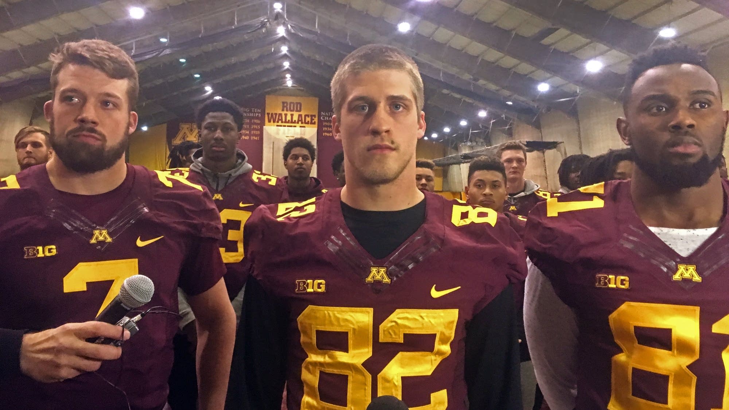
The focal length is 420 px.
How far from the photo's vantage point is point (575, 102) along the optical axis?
415 inches

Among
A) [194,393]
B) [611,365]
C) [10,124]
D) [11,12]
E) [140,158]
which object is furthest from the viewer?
[140,158]

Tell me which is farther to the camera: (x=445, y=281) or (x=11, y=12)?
(x=11, y=12)

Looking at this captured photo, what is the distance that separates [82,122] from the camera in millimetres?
1560

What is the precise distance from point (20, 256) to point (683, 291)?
2267mm

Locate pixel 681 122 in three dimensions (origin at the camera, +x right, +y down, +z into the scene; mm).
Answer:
(1109, -288, 1484)

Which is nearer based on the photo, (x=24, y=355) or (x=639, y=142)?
(x=24, y=355)

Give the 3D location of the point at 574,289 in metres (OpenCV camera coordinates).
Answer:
(0.78, 0.31, 1.59)

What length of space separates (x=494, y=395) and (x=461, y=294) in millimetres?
354

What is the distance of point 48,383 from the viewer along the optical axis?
4.75 feet

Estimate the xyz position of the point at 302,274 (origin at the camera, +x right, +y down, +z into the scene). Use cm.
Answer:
(-21, 24, 144)

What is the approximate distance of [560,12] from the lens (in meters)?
7.08

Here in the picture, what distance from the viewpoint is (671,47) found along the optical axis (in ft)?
5.27

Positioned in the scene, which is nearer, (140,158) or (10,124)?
(10,124)

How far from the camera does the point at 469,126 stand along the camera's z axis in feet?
48.8

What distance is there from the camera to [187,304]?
85.4 inches

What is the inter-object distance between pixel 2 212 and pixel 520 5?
7.54 meters

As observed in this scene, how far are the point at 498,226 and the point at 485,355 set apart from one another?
45 cm

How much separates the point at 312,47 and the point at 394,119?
12790mm

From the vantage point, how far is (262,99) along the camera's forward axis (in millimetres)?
16812

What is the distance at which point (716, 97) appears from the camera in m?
1.54

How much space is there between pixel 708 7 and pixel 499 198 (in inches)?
194

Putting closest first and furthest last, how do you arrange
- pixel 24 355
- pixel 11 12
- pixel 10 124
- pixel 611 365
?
pixel 24 355
pixel 611 365
pixel 11 12
pixel 10 124
